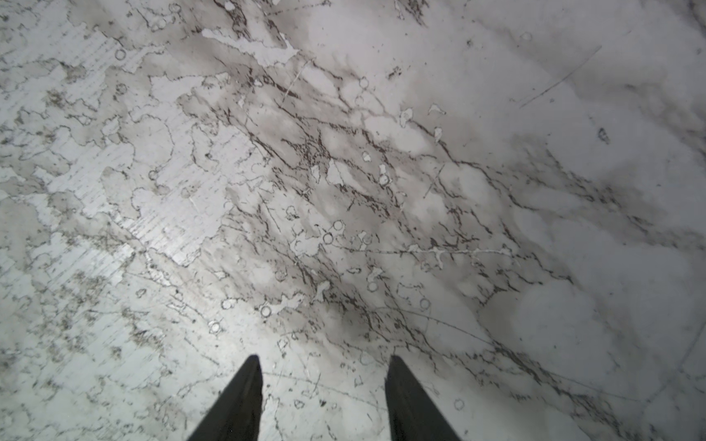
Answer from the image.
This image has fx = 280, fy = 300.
- distance camera pixel (540, 334)
- 6.3 inches.
- Straight-line distance, pixel (169, 4) to pixel (76, 41)?
- 1.9 inches.
- From the camera's point of view, is pixel (475, 146) more than 10 inches away? Reply YES or NO.
- NO.
- Camera-to-pixel (76, 41) range?
- 4.8 inches.
- does pixel (28, 394) sit further than 2 inches away from the lens
Reply YES or NO.
- YES.
- What's the distance from my viewpoint to pixel (206, 16)?
- 5.1 inches.
- Depth to pixel (229, 340), please.
- 5.4 inches.
- distance pixel (229, 340) and pixel (206, 16)
- 6.0 inches.
